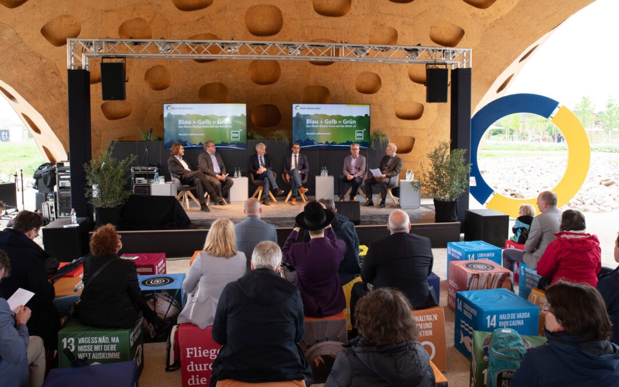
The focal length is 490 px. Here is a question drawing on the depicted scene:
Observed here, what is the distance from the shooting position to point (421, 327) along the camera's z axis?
3568mm

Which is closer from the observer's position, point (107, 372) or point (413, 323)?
point (413, 323)

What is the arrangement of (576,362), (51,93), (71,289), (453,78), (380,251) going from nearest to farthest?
(576,362) → (380,251) → (71,289) → (453,78) → (51,93)

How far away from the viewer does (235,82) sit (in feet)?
38.5

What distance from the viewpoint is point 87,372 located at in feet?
9.37

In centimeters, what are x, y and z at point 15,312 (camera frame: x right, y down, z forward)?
(-161, 65, 270)

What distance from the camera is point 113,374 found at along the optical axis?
9.47 feet

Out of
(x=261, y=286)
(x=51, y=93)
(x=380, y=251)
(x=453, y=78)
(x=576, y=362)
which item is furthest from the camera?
(x=51, y=93)

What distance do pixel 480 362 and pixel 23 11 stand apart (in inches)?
447

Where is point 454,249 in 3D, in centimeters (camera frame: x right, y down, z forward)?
(163, 63, 555)

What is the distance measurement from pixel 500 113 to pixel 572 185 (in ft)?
6.44

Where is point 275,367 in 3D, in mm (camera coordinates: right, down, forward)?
(-174, 902, 2562)

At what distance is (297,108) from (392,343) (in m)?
9.60

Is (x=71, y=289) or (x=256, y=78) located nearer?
(x=71, y=289)

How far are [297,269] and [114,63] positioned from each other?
6224mm

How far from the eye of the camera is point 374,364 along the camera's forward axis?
79.8 inches

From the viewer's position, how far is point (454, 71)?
8.52 m

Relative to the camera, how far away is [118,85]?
27.2ft

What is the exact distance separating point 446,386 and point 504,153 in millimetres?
17752

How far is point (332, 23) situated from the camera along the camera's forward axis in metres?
11.6

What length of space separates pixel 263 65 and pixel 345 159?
3.70 metres

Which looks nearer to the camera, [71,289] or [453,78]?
[71,289]

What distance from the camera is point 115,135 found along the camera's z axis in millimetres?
11453
